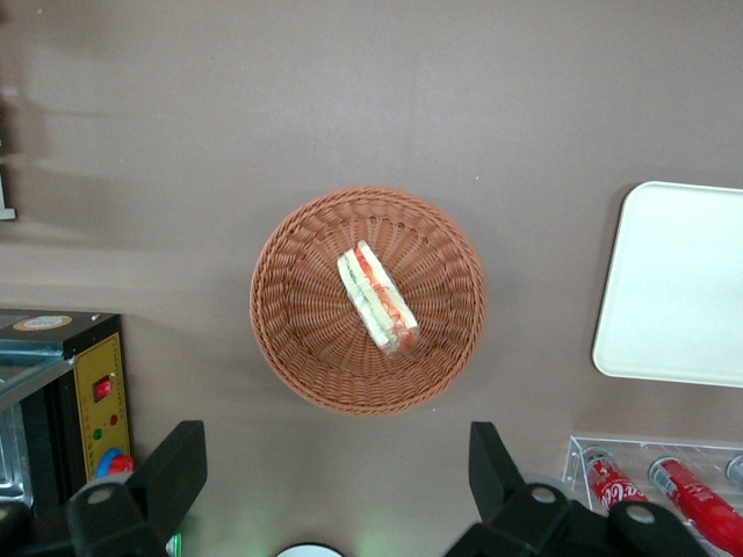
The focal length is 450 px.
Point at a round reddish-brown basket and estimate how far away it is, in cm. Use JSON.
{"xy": [302, 337], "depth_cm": 61.3}
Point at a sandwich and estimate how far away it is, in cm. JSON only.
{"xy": [376, 299], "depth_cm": 50.4}
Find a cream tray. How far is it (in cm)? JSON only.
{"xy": [679, 284], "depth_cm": 60.1}
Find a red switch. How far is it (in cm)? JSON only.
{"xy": [103, 389], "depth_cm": 58.7}
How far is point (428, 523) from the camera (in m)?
0.693
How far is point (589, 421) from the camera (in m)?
0.650
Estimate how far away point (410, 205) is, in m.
0.539
